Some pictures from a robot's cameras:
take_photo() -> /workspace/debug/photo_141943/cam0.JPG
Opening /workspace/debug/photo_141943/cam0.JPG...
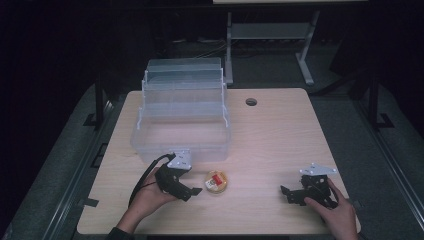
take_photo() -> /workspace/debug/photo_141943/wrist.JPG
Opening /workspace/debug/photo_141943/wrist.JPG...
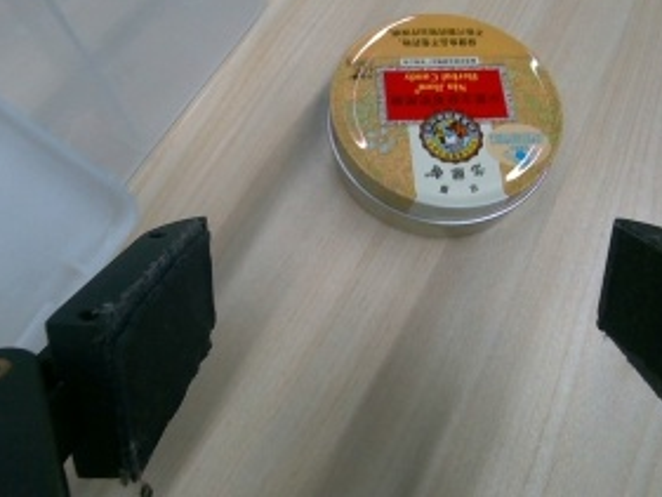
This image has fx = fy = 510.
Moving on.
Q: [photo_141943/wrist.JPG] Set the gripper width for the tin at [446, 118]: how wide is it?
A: 6.9 cm
